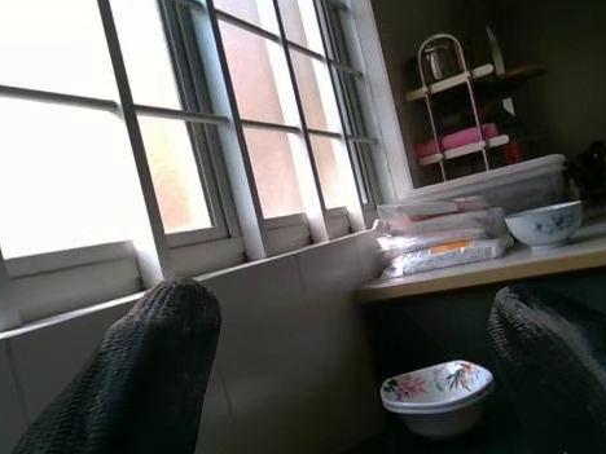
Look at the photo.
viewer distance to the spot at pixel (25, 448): 6 cm
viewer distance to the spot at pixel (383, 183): 127 cm
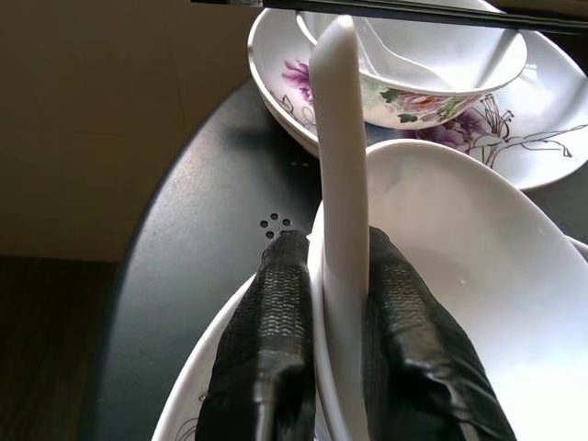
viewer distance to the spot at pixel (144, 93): 50 cm
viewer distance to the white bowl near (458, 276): 16 cm
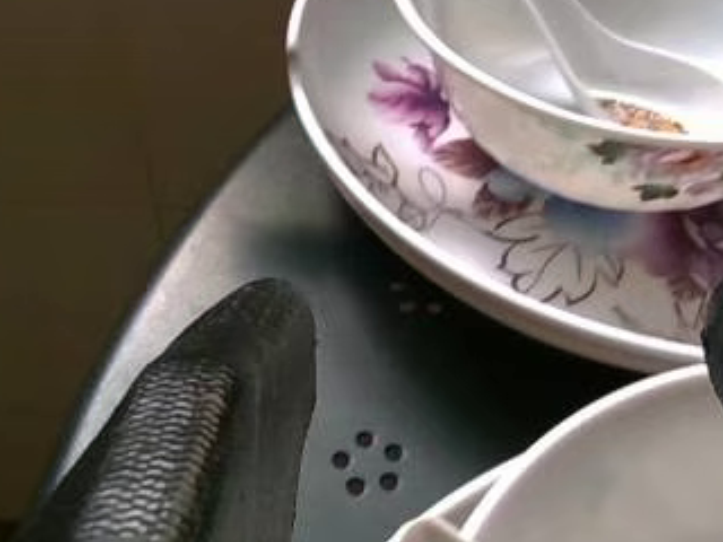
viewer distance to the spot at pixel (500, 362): 23 cm
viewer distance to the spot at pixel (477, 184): 25 cm
